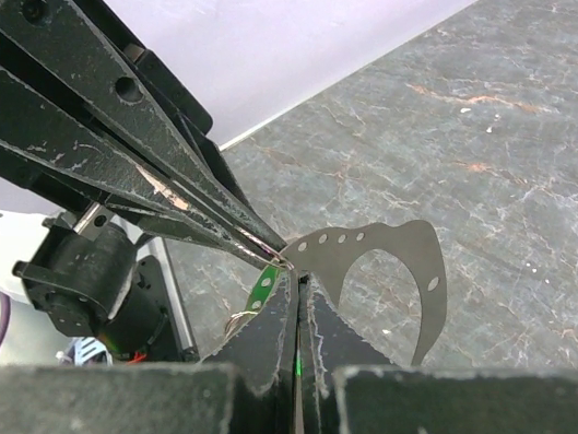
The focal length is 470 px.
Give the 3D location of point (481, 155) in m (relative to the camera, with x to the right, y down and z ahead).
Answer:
(0.199, -0.063, 0.482)

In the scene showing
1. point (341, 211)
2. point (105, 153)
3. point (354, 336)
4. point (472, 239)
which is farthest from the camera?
point (341, 211)

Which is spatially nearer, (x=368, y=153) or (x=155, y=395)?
(x=155, y=395)

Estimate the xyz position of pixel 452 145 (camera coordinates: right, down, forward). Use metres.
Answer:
(0.178, -0.077, 0.506)

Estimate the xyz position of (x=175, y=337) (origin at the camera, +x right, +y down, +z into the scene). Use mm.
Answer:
(-111, 118, 462)

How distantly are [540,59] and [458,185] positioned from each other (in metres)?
0.21

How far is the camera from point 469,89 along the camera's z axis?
1.828 ft

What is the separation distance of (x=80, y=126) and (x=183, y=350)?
1.123 feet

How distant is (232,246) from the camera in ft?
0.56

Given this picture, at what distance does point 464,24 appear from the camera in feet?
2.13

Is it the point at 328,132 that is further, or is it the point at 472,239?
the point at 328,132

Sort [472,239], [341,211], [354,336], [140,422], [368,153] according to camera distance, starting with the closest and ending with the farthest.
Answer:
1. [140,422]
2. [354,336]
3. [472,239]
4. [341,211]
5. [368,153]

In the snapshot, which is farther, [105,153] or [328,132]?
[328,132]

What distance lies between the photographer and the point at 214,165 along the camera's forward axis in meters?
0.21

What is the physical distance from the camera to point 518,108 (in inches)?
19.97

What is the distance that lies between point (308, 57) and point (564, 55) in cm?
35.1

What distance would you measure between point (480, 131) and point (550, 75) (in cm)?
11.1

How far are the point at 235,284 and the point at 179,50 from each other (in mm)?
349

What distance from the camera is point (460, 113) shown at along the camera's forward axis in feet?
1.76

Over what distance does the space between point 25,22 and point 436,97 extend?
50.8 centimetres

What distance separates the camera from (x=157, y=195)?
0.16 metres

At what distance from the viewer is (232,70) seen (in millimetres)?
696

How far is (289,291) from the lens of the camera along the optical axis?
123 mm
